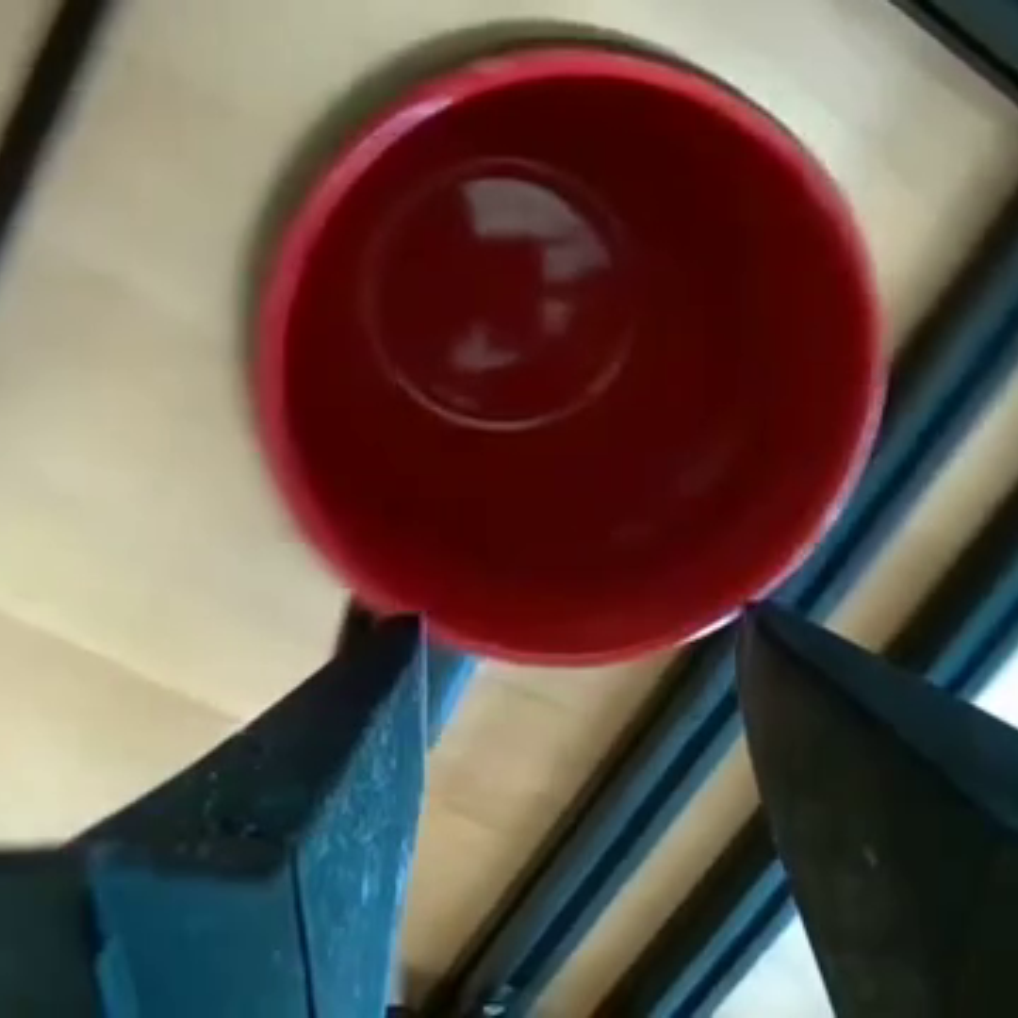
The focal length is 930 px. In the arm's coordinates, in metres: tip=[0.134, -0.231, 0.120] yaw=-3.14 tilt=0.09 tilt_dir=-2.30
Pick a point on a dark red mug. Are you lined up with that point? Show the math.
Dark red mug: at (566, 352)
Going straight down, the gripper lands at: (502, 449)
Error right in the picture ~ 0.016 m
Error up in the picture ~ 0.021 m
Picture right, in the arm's axes = (cos(yaw), sin(yaw)) = (cos(-3.14), sin(-3.14)) = (-1.000, -0.002)
Picture up, in the arm's axes = (-sin(yaw), cos(yaw)) = (0.002, -1.000)
Move = error right * picture right + error up * picture up = 0.016 * (-1.000, -0.002) + 0.021 * (0.002, -1.000) = (-0.016, -0.021) m
New position = tip + move = (0.134, -0.231) + (-0.016, -0.021) = (0.118, -0.252) m
Distance to move = sqrt((-0.016)**2 + (-0.021)**2) = 0.026 m
Lined up (within 0.02 m)? 0.026 >= 0.02, so no
